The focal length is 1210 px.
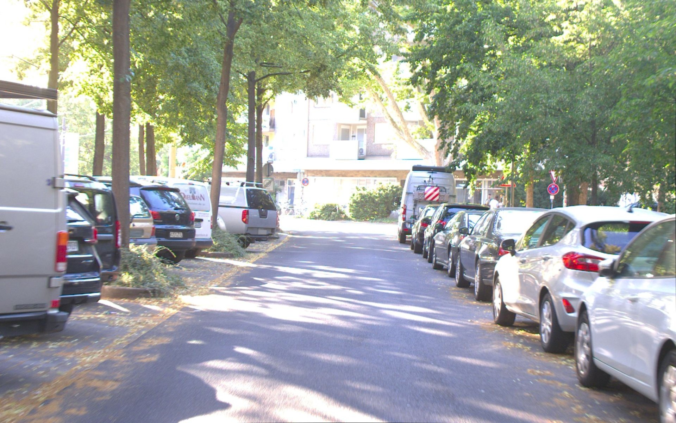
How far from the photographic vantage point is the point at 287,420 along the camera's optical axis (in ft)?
26.2

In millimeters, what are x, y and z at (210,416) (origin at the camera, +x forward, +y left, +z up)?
(8164, 845, -1403)

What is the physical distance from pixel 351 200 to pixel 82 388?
7028 cm

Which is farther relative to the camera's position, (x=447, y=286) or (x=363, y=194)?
(x=363, y=194)

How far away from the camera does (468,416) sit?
8353mm

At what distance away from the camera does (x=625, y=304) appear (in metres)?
8.66

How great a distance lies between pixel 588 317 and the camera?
1009 cm

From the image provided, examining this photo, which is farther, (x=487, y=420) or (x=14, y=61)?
(x=14, y=61)

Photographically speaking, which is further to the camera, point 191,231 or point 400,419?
point 191,231

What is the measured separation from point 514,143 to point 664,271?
89.7 feet

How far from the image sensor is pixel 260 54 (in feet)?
131

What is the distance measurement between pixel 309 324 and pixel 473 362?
3.22 metres

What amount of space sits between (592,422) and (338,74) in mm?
34460

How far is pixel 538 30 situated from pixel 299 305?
70.9ft

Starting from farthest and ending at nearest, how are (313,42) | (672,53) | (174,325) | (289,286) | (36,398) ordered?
(313,42)
(672,53)
(289,286)
(174,325)
(36,398)

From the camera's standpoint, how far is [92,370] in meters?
10.1

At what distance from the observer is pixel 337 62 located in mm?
39870

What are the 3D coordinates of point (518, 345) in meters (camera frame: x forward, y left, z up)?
(12.43, -1.89, -1.42)

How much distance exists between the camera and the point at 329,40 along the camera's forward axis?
40.1 m

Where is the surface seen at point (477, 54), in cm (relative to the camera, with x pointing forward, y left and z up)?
(3590, -421, 451)

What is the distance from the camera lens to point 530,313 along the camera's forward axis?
47.1ft

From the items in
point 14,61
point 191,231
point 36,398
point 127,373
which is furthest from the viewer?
point 14,61

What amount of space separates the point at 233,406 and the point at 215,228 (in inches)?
747
